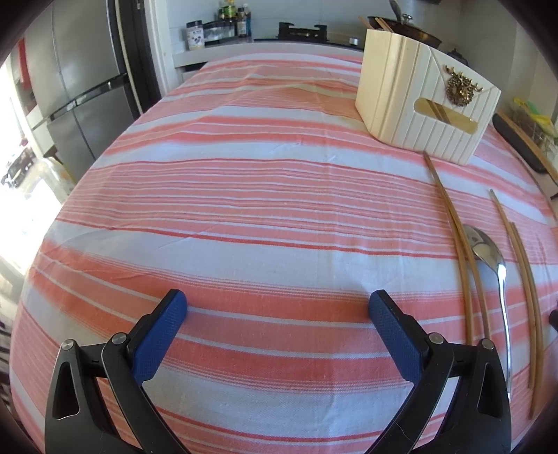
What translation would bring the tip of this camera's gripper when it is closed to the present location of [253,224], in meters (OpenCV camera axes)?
(-0.015, -0.039, 0.006)

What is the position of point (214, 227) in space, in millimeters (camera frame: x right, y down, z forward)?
(-40, -3, 135)

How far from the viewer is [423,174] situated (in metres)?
0.172

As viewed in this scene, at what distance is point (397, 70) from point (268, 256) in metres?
0.203

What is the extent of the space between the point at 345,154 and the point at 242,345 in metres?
0.171

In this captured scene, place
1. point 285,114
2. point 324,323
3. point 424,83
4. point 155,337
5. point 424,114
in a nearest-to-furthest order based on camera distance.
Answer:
point 155,337 < point 324,323 < point 424,83 < point 424,114 < point 285,114

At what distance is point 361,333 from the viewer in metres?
0.096

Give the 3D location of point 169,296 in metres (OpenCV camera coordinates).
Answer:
(-0.053, 0.032, 0.094)

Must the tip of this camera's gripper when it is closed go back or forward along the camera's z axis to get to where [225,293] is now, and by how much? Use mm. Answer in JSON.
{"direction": "back", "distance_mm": 20}

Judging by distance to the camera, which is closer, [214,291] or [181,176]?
[214,291]

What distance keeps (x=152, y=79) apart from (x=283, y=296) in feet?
2.417

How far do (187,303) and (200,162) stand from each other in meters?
0.122

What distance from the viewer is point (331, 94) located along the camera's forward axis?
0.277 meters

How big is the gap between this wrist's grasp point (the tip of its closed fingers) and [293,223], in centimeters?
4.2

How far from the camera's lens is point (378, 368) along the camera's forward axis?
0.084 metres

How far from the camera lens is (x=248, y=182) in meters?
0.158

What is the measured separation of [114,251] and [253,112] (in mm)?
208

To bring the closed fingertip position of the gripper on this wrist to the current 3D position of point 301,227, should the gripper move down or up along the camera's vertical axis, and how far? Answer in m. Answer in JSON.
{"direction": "up", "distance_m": 0.037}

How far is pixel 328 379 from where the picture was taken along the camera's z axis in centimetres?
8.3

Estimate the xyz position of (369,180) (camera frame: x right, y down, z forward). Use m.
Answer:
(0.075, -0.041, 0.161)

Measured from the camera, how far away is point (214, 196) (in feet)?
0.492

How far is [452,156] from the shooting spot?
18.5cm

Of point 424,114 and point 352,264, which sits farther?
point 424,114

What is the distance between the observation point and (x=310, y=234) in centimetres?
13.2

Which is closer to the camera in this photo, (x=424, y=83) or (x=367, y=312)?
(x=367, y=312)

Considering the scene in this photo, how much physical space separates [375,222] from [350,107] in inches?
8.08

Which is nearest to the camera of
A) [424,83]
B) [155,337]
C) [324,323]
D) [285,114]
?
[155,337]
